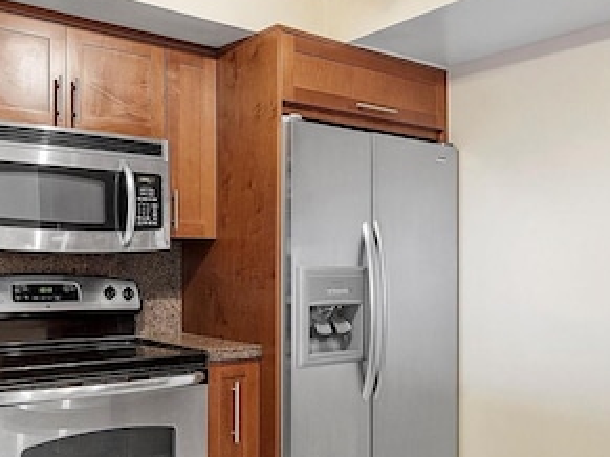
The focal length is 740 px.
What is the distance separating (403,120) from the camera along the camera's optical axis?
3.31 m

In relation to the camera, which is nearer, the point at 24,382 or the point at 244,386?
the point at 24,382

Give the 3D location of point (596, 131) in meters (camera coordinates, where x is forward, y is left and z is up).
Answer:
(2.90, -1.15, 0.38)

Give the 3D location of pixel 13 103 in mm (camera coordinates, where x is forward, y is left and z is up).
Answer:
(2690, 1021, 434)

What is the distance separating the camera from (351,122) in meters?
3.15

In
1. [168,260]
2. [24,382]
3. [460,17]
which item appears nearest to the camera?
[24,382]

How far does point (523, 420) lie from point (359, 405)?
734 mm

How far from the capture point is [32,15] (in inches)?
108

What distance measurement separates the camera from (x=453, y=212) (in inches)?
133

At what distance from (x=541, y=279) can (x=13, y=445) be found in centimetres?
209

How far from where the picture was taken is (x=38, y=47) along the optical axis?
2.75 meters

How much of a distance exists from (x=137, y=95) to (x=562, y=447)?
2223 mm

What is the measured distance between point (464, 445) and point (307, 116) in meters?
1.66

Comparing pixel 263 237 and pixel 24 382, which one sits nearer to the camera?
pixel 24 382

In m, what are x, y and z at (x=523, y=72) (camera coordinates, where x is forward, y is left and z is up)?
(3.18, -0.94, 0.66)

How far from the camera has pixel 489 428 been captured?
3247 mm

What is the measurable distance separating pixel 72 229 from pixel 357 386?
1.26 metres

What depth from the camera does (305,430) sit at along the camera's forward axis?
2.83m

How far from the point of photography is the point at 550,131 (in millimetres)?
3064

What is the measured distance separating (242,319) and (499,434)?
1252 mm

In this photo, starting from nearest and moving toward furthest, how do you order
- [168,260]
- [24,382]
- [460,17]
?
[24,382]
[460,17]
[168,260]

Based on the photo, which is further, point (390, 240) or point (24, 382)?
point (390, 240)

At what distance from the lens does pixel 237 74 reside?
3.10m
